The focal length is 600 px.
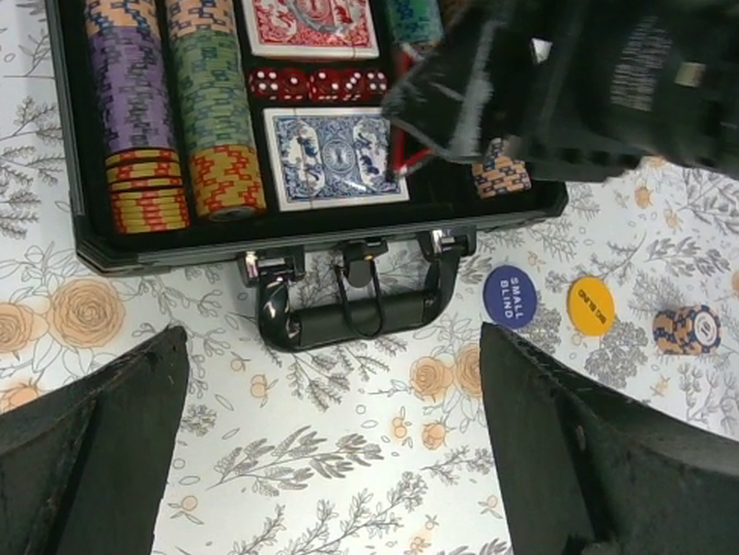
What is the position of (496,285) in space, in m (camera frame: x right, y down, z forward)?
(0.093, 0.006, 0.444)

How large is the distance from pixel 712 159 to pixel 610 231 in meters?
0.329

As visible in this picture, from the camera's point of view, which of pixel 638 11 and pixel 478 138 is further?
pixel 478 138

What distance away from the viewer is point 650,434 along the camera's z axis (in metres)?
0.083

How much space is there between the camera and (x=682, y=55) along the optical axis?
0.625 feet

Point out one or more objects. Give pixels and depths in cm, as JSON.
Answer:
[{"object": "briefcase", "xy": [302, 243], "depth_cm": 32.9}]

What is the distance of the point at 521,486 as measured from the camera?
4.65 inches

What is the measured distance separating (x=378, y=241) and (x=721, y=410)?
1.254ft

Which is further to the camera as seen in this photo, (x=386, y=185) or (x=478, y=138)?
(x=386, y=185)

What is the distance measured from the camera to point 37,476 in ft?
0.242

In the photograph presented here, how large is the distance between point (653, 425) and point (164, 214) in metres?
0.265

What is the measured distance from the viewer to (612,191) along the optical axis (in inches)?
20.46

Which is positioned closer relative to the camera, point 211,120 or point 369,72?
point 211,120

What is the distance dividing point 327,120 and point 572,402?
0.309 m

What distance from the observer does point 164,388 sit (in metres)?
0.128

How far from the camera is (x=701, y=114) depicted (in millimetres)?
189

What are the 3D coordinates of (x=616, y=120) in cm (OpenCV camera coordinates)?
(8.9, -5.7, 21.7)

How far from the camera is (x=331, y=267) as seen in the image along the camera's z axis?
15.16 inches
